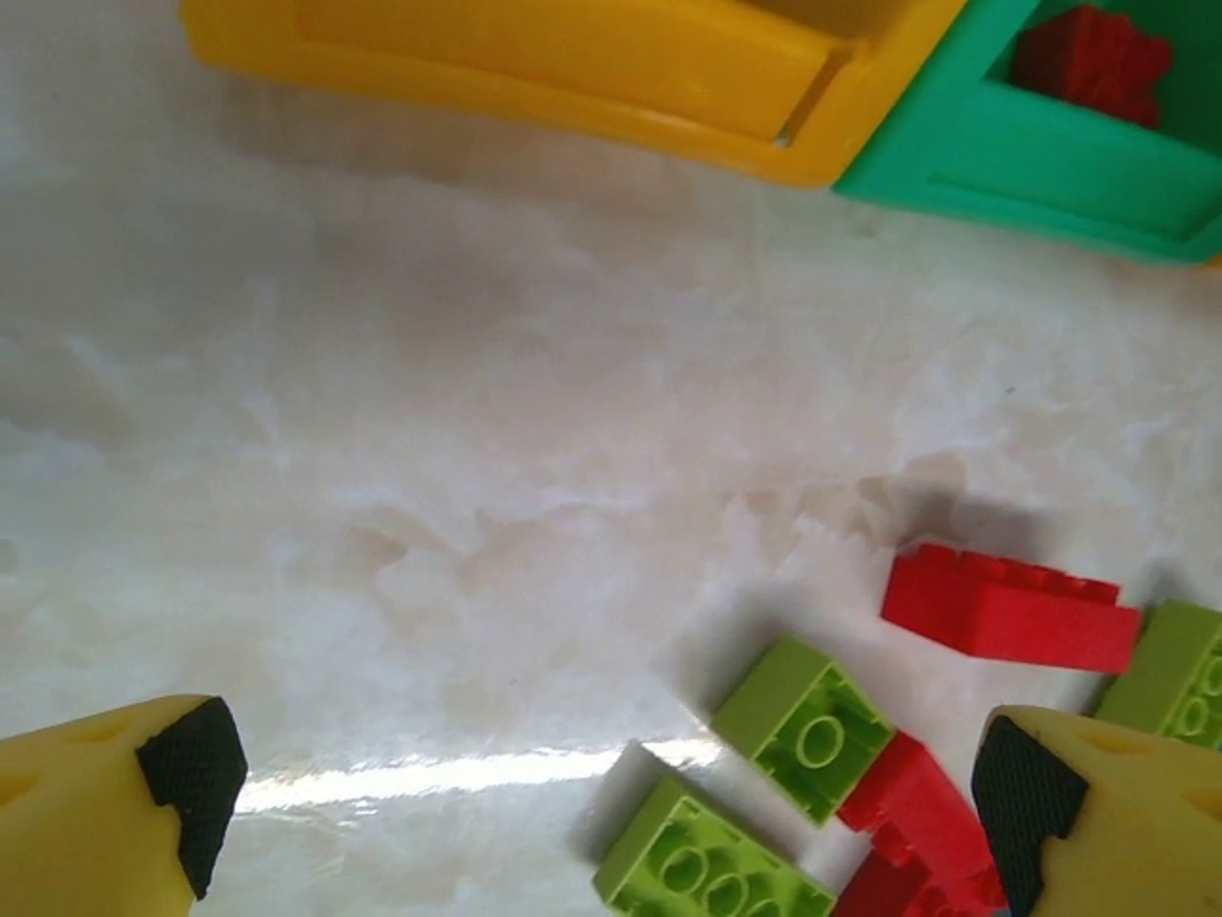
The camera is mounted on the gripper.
In the real scene, the light green lego at (799, 721) and the small red lego at (986, 606) are separated by 0.06 m, point to point.
End to end, the small red lego at (986, 606) spans about 0.07 m.
